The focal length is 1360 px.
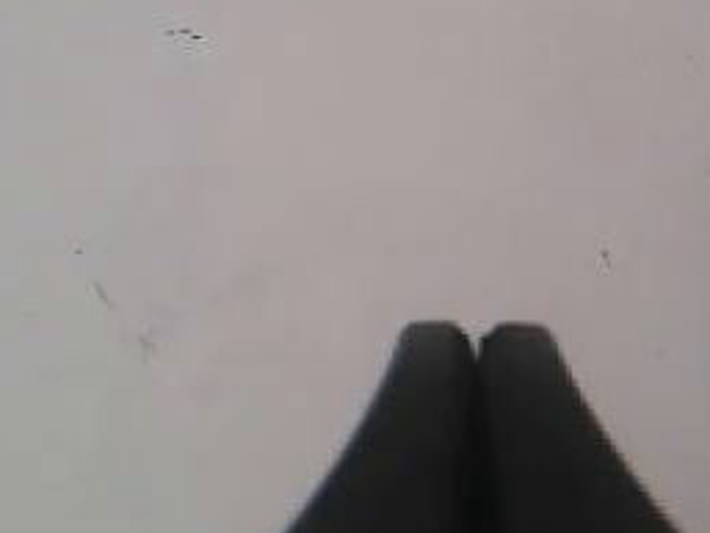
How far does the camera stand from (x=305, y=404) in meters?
0.253

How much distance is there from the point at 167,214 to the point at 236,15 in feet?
0.189

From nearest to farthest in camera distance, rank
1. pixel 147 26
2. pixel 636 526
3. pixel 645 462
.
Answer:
pixel 636 526 < pixel 645 462 < pixel 147 26

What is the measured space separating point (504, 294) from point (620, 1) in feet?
0.256

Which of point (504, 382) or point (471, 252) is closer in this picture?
point (504, 382)

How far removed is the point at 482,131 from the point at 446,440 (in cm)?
18.9

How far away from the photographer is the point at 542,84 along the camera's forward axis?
0.283 m

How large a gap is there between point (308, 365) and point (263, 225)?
36 millimetres

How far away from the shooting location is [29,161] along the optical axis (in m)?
0.306

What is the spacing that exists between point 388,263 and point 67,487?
7.0 centimetres

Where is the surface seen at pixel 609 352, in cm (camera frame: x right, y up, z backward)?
(4.5, -1.5, -24.3)

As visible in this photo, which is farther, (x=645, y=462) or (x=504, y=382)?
(x=645, y=462)

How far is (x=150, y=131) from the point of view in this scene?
0.992 feet

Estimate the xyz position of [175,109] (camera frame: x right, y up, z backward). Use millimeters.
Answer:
(-40, 35, -304)

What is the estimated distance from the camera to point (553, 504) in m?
0.088

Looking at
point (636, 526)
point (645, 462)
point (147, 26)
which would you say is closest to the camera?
point (636, 526)

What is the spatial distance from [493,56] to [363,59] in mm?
30

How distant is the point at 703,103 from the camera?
0.885 ft

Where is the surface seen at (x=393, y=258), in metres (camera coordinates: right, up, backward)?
(0.008, 0.002, -0.267)

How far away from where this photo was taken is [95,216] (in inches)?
11.49

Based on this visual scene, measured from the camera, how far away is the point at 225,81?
0.306 metres

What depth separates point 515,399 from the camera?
0.335ft

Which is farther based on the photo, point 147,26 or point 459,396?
point 147,26
